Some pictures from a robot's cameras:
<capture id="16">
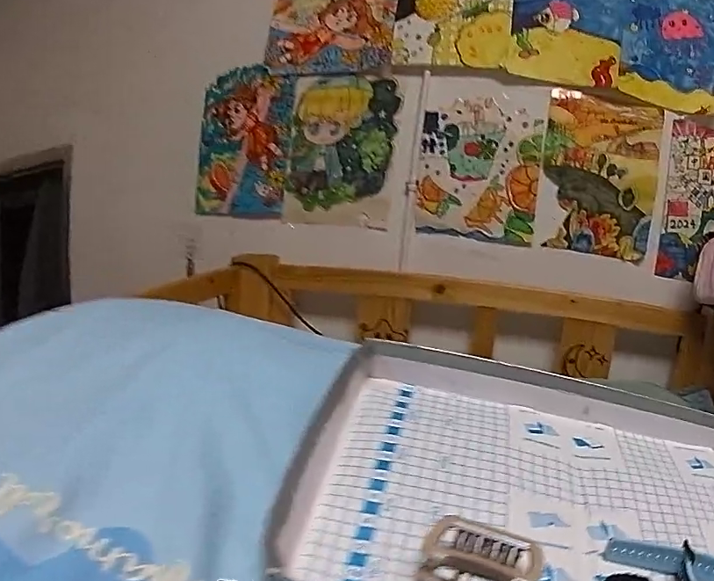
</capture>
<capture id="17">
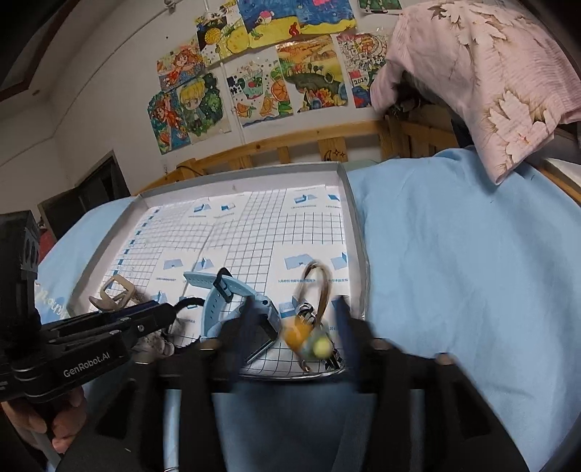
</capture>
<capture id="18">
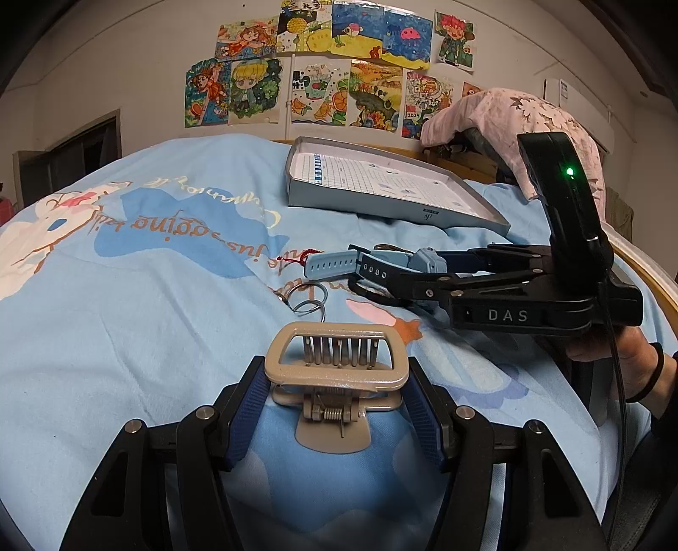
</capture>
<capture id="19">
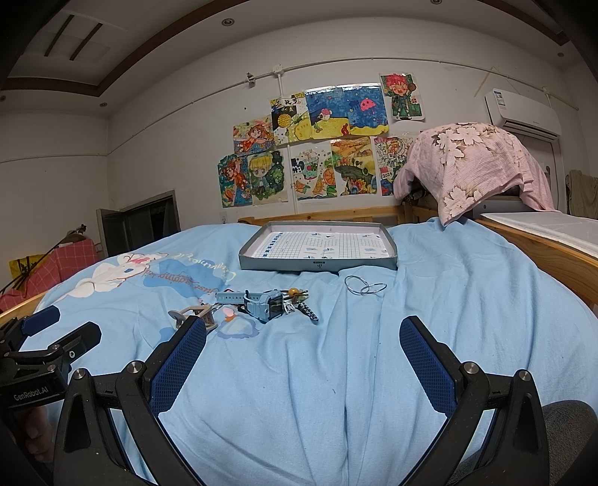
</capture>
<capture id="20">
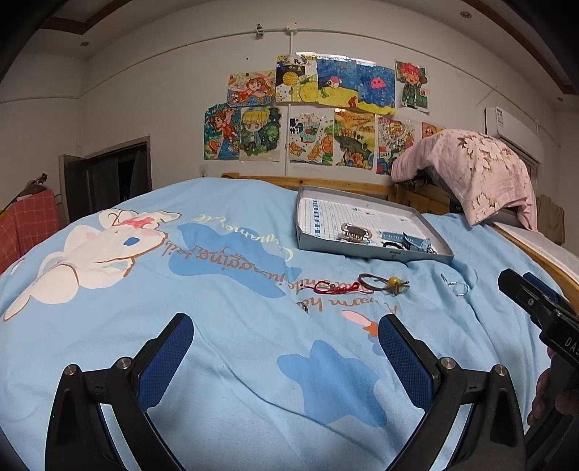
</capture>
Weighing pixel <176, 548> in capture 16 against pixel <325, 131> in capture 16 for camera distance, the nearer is pixel <176, 548> in capture 16.
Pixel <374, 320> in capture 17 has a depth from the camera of 126 mm.
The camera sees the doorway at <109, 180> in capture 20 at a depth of 1476 mm.
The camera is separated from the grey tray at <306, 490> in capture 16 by 306 mm.
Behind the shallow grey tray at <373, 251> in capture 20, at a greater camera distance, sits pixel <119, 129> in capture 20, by 843 mm.
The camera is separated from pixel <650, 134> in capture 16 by 1039 mm.
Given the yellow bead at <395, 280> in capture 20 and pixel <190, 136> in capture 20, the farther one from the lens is pixel <190, 136> in capture 20.
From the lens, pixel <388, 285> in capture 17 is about 143 mm away.
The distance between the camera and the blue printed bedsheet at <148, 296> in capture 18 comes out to 123 mm.
